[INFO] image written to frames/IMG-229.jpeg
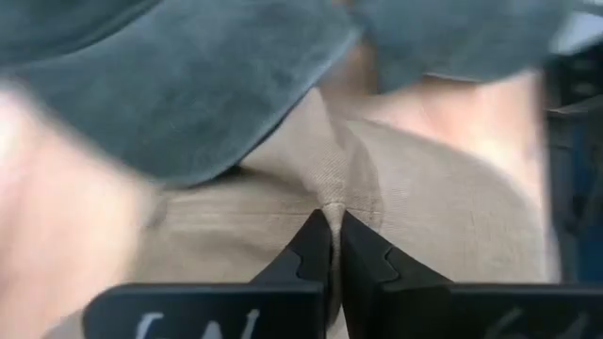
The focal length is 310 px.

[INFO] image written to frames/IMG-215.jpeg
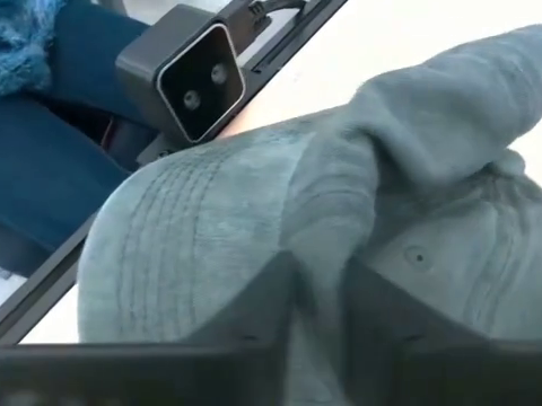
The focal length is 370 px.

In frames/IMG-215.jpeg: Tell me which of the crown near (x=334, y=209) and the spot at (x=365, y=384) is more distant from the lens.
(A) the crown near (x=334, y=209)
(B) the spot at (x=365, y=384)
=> A
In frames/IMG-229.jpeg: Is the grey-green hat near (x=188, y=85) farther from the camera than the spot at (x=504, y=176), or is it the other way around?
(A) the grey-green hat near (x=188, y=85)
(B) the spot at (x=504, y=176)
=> B
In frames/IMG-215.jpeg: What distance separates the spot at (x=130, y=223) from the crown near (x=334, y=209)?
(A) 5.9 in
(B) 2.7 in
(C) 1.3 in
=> B
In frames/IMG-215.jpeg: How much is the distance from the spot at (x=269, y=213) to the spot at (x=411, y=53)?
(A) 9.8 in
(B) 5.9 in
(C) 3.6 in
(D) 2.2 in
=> B
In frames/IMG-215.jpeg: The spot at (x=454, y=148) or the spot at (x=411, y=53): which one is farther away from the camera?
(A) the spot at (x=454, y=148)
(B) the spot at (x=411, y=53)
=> B
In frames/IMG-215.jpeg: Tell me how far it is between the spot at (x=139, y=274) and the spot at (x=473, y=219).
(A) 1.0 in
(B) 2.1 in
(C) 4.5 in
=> C
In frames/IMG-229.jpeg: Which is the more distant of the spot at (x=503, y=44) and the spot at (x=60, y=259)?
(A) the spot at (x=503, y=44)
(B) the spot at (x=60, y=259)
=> A
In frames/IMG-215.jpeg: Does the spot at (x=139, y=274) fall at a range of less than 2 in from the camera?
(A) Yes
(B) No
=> B
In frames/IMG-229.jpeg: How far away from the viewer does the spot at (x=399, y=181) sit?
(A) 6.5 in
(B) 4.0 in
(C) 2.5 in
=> A
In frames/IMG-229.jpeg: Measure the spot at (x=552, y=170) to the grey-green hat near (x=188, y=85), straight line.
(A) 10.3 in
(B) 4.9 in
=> A
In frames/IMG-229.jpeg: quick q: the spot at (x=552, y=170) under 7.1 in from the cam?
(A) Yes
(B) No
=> B
